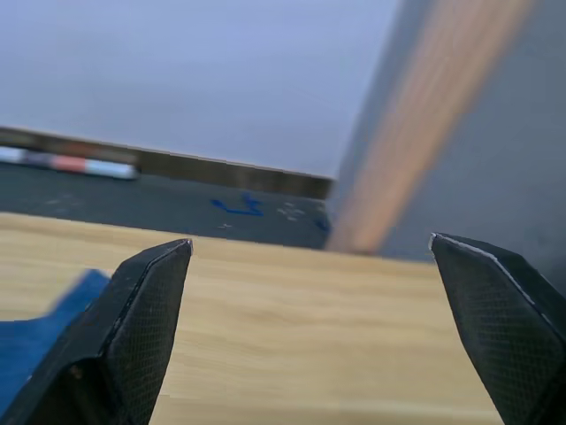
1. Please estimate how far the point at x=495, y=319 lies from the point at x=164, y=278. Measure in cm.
7 centimetres
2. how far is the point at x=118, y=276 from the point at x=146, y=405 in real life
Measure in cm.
3 centimetres
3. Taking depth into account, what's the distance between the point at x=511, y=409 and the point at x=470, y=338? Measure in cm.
2 centimetres
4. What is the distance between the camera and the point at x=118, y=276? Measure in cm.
7 centimetres
